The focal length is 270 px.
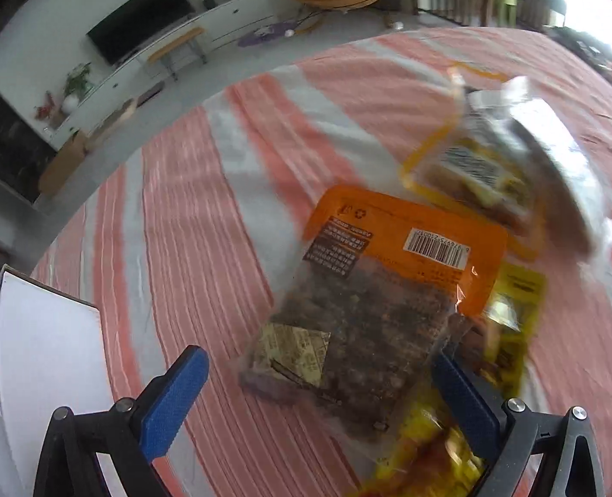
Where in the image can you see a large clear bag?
[568, 169]

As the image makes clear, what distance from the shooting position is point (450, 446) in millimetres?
77

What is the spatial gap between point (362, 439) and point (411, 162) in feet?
0.481

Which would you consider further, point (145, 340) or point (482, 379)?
point (145, 340)

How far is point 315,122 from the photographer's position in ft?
0.663

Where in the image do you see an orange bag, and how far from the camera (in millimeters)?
(378, 294), 118 millimeters

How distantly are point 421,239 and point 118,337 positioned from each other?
0.740ft

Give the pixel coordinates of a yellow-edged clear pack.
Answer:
[473, 169]

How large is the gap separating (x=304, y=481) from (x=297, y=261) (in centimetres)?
12.6

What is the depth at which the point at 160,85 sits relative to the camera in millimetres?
1763

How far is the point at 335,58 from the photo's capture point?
24.7 centimetres

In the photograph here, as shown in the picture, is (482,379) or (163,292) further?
(163,292)

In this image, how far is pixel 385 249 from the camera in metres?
0.130

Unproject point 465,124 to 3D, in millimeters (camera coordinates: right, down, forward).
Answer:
(100, -82, 134)

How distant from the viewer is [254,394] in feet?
0.418

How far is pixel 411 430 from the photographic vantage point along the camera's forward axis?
0.283 ft

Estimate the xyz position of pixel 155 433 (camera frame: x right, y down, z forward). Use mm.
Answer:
(-46, 54, 56)

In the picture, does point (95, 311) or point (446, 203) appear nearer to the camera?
point (446, 203)

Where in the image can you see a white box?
[45,363]

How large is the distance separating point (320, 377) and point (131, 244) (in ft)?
0.651

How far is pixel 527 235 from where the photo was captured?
0.117 m
